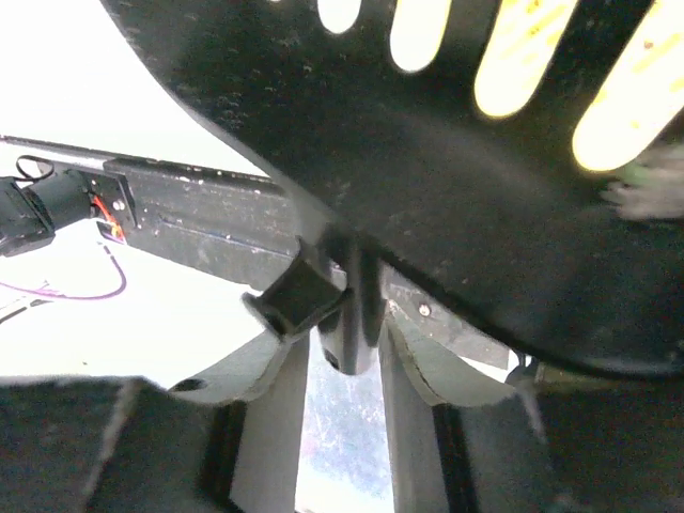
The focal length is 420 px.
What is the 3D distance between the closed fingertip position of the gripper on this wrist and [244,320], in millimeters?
390

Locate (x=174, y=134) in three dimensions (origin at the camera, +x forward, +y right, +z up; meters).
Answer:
(0.413, -0.171, 0.125)

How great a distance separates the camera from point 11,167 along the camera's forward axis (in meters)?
0.660

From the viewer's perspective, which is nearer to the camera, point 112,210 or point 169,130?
point 169,130

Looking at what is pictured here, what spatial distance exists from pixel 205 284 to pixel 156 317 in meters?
0.187

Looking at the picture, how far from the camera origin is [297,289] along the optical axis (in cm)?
10.1

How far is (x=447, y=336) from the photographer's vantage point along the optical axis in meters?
0.351

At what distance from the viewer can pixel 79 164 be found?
531 mm

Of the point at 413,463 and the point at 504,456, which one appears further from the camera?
the point at 413,463

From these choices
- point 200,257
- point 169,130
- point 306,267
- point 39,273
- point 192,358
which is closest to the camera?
point 306,267

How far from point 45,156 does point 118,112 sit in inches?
8.70

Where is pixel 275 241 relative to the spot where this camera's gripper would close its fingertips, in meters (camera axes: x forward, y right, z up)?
(0.260, -0.069, 0.035)

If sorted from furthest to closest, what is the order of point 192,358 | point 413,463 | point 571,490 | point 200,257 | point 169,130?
point 192,358 > point 200,257 > point 169,130 > point 413,463 > point 571,490

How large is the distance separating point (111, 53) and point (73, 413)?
1.556 ft

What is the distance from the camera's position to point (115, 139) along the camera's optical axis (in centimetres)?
47.3

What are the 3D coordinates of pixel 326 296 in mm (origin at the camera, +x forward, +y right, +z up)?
(103, -5, -9)

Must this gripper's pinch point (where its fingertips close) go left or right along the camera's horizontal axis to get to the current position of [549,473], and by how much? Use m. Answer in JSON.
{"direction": "right", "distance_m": 0.018}

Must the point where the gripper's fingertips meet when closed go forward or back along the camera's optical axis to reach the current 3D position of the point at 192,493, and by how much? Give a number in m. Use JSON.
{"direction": "back", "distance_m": 0.100}

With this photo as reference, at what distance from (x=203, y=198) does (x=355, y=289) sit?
0.369m

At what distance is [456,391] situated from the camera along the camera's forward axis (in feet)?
0.232

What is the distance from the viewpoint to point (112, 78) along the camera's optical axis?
42.0 cm

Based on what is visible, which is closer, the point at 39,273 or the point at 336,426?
the point at 336,426

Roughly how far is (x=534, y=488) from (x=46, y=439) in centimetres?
4.0

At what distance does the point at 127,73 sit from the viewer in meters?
0.405

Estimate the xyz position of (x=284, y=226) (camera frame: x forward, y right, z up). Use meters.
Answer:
(0.392, -0.058, 0.031)

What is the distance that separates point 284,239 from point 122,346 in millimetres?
585

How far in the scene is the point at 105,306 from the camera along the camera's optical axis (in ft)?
2.434
